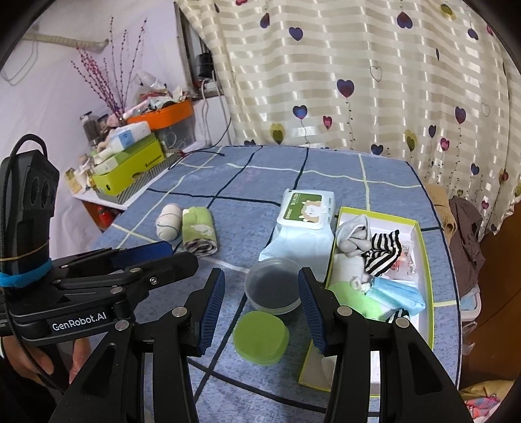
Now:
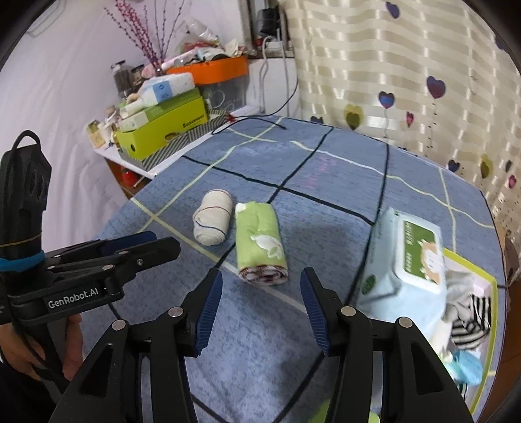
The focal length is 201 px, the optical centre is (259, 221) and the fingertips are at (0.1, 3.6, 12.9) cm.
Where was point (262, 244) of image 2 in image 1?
[198, 229]
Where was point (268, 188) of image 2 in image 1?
[207, 199]
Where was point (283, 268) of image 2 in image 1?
[212, 240]
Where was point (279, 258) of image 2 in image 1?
[209, 235]
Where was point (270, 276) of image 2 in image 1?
[204, 247]
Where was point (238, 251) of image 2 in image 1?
[183, 237]
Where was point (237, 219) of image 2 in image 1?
[183, 219]
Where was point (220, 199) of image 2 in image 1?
[172, 209]
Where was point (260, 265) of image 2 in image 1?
[195, 239]
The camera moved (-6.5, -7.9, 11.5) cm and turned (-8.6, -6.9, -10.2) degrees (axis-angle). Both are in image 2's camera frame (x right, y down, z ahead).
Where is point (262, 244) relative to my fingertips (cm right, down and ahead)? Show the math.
Match in image 1: (198, 229)
Lens distortion: small
Without the rotation = (198, 229) rotated by (8.6, 6.9, 10.2) degrees = (225, 190)
Shift in y = 190 - 244 = -54 px
Pixels from centre = 190 - 221 = -31 px
Depth = (focal length · move down - pixels from centre · move ahead) / shift = (201 · (-7.9) - (-31) · 11.5) / (-54) = (-1587.9 - (-356.5)) / (-54) = -1231.4 / (-54) = 22.8 cm
Right of the camera = (x - centre x) · depth / focal length = (262 - 259) · 22.8 / 201 = 0.3 cm
Down from the camera = (y - centre y) · depth / focal length = (244 - 221) · 22.8 / 201 = 2.6 cm
From the fingertips = (right, down, depth) - fingertips = (0.3, 2.6, 22.8) - (0.1, 3.6, 12.9) = (0.2, -1.0, 9.9) cm
Between the fingers? no
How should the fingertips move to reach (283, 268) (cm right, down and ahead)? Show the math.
Match in image 1: (212, 240)
Lens distortion: small
Without the rotation = (212, 240) rotated by (8.6, 6.9, 10.2) degrees = (237, 203)
Shift in y = 203 - 268 = -65 px
Pixels from centre = 203 - 221 = -18 px
Depth = (focal length · move down - pixels from centre · move ahead) / shift = (201 · (-7.9) - (-18) · 11.5) / (-65) = (-1587.9 - (-207)) / (-65) = -1380.9 / (-65) = 21.2 cm
Right of the camera ≈ 2.6 cm
Down from the camera ≈ 5.1 cm
From the fingertips = (right, down, depth) - fingertips = (2.6, 5.1, 21.2) - (0.1, 3.6, 12.9) = (2.5, 1.5, 8.3) cm
Between the fingers? no
